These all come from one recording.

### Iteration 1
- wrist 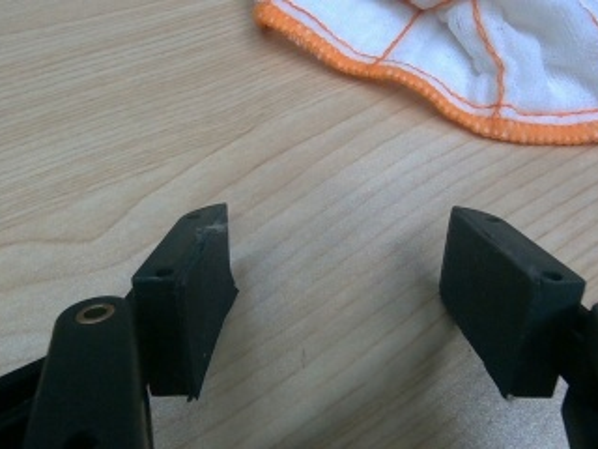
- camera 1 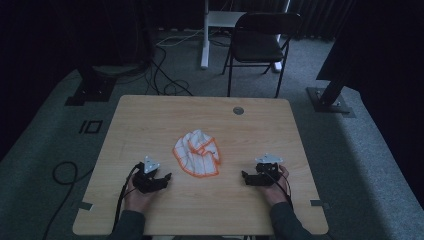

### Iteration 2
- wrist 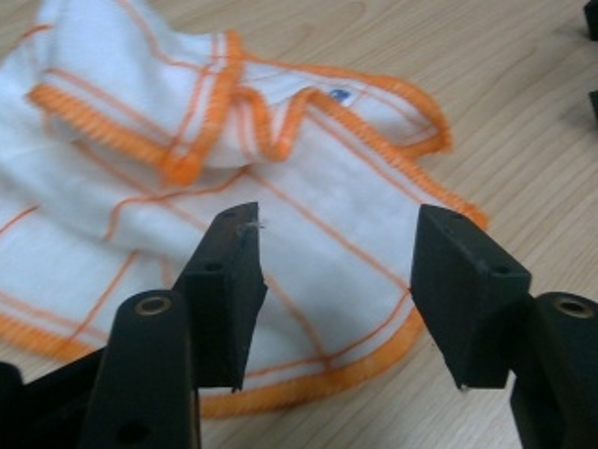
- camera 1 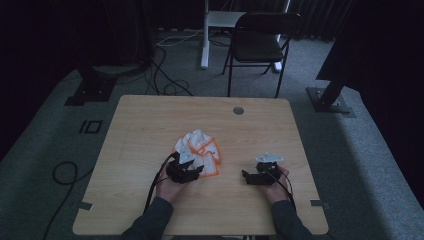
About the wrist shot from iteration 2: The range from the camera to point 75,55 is 13.2 centimetres.
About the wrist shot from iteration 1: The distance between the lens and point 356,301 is 10.6 centimetres.
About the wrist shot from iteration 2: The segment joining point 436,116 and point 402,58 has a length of 7.8 centimetres.
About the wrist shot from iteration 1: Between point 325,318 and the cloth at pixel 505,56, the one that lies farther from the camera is the cloth at pixel 505,56.
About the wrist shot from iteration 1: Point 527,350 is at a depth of 6.9 centimetres.
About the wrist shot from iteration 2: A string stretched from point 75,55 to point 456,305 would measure 13.7 centimetres.
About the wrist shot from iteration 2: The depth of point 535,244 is 16.3 centimetres.
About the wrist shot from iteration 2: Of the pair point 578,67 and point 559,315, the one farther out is point 578,67.
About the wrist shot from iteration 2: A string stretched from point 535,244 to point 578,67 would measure 12.8 centimetres.
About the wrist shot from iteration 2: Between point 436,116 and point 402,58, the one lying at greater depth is point 402,58.
